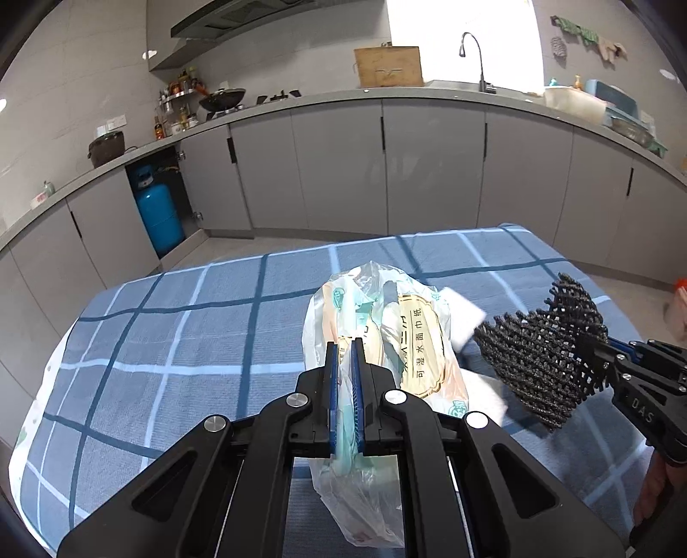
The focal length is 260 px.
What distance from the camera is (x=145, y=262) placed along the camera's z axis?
1.245 metres

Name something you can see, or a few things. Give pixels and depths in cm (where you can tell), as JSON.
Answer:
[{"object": "clear plastic bag", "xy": [404, 344]}, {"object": "blue checked tablecloth", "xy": [172, 335], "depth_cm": 28.5}, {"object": "mesh", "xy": [537, 352]}, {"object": "blue gas cylinder", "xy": [157, 215], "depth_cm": 135.2}]

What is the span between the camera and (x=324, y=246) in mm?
408

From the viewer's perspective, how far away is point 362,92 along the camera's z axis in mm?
876

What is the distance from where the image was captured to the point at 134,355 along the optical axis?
0.256m

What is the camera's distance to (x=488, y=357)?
200 millimetres

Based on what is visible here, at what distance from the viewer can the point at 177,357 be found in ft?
0.845

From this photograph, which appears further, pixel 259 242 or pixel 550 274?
pixel 259 242

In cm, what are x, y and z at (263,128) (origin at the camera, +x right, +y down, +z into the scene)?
(-37.4, -75.0, 110.7)

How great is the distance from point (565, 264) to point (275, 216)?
53.69 inches

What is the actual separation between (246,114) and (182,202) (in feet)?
2.865

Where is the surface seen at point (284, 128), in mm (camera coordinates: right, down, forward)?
(-260, -719, 1084)

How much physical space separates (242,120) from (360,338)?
1395 millimetres

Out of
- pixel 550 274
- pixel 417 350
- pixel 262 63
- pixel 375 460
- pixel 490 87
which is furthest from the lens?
pixel 262 63

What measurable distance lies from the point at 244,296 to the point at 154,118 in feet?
7.070

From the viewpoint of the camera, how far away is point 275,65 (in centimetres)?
131.1

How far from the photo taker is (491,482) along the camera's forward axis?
40mm

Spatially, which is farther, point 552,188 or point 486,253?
point 552,188
